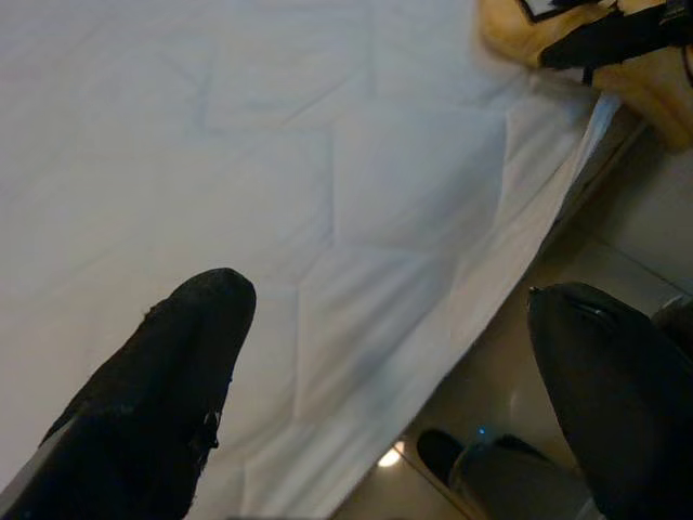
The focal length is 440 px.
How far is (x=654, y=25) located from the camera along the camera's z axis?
241mm

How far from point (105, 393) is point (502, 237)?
0.308m

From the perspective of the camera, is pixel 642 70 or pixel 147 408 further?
pixel 642 70

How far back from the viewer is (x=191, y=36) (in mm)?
346

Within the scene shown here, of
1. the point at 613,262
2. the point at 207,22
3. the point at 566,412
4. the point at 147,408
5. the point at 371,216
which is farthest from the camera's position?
the point at 613,262

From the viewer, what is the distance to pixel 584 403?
0.254ft

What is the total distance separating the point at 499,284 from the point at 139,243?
243mm

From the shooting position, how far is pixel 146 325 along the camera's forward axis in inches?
2.98

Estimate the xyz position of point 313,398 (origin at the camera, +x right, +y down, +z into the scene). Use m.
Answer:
(-0.022, 0.083, 0.277)

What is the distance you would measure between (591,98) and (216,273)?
0.330 meters

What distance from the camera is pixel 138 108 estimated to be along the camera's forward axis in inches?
12.95

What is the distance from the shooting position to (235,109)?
0.314m

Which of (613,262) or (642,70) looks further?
(613,262)

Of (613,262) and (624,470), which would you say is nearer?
(624,470)

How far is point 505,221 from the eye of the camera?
1.075 ft

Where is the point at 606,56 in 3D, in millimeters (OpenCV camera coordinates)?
(156, -126, 266)

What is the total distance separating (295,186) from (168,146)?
101 mm

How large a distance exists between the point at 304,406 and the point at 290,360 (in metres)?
0.032

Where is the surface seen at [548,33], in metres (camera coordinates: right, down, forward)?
(0.130, -0.152, 0.286)

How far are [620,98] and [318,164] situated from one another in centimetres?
22.9

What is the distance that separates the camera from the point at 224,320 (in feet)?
0.280

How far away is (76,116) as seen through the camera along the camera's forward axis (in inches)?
13.25

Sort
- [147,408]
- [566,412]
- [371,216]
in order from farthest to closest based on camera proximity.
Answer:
[371,216] → [566,412] → [147,408]
